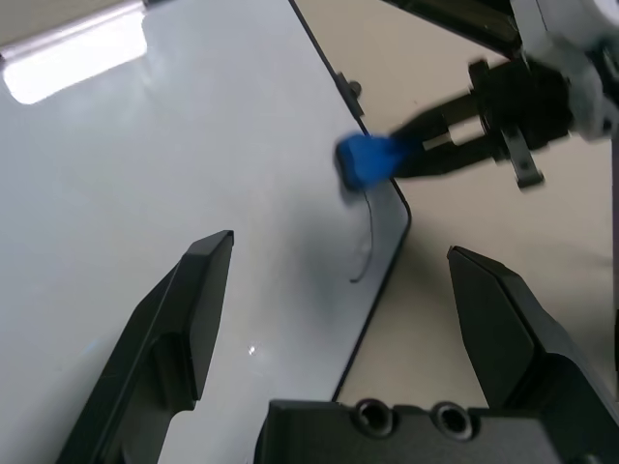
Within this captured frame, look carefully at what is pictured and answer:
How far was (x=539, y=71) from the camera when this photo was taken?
0.666ft

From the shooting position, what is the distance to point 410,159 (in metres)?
0.267

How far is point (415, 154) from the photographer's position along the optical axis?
0.873ft

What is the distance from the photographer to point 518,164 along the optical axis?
0.213m

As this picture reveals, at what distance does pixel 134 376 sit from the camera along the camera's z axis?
6.8cm

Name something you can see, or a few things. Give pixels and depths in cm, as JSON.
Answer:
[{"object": "eraser", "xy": [365, 160], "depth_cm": 26.8}]

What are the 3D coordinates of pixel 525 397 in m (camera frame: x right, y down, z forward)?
(0.049, 0.037, 0.086)

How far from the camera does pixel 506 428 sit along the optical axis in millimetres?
58

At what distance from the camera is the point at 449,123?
0.843 feet

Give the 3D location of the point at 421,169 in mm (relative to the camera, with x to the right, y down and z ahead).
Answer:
(77, -45, 264)

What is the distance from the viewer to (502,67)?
0.218m
